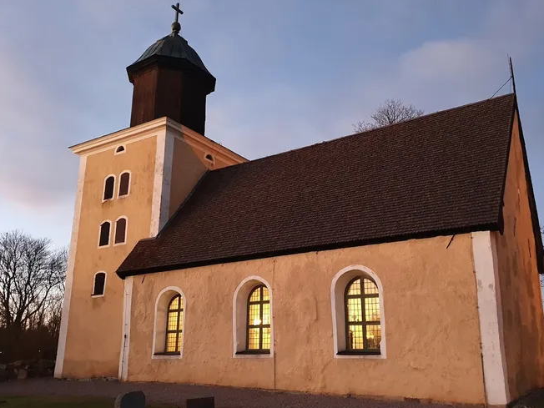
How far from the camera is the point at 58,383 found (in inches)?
717

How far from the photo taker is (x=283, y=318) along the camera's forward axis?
13.5 m

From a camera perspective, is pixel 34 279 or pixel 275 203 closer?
pixel 275 203

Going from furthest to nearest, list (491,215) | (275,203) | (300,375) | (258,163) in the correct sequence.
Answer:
(258,163), (275,203), (300,375), (491,215)

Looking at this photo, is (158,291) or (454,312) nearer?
(454,312)

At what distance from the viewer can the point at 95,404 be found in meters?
12.1

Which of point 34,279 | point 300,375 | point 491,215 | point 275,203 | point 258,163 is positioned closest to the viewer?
point 491,215

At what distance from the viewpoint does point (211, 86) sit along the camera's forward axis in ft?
75.4

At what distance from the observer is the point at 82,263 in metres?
20.8

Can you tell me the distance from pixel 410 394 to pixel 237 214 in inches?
347

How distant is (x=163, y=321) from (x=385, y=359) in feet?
28.6

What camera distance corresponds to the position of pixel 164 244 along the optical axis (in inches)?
702

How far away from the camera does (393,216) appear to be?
1240cm

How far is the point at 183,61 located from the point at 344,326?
48.3 feet

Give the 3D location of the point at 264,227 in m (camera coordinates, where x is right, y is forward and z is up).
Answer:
(-0.23, 15.20, -0.77)

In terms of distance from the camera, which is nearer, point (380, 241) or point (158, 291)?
point (380, 241)

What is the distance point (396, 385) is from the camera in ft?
36.1

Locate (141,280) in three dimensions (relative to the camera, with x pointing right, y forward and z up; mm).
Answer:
(-4887, 17463, -2885)

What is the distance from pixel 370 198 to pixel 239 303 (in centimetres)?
527

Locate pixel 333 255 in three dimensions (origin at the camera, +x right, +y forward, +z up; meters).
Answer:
(1.72, 12.88, -1.45)

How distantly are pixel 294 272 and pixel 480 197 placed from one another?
5.50m

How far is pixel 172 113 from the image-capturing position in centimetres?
2134

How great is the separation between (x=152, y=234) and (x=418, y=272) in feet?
37.5
